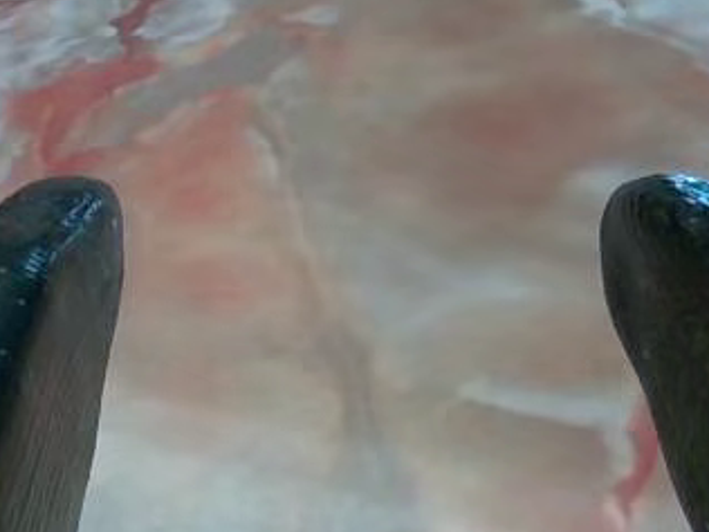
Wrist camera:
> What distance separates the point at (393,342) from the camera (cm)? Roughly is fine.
20cm.
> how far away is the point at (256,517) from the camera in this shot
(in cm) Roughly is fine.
I'd say 17cm.
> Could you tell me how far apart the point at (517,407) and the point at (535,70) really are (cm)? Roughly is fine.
14cm
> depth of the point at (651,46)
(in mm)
It's 292mm away.
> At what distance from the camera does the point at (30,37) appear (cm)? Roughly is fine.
It's roughly 37cm from the lens.
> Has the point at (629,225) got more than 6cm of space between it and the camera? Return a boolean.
true
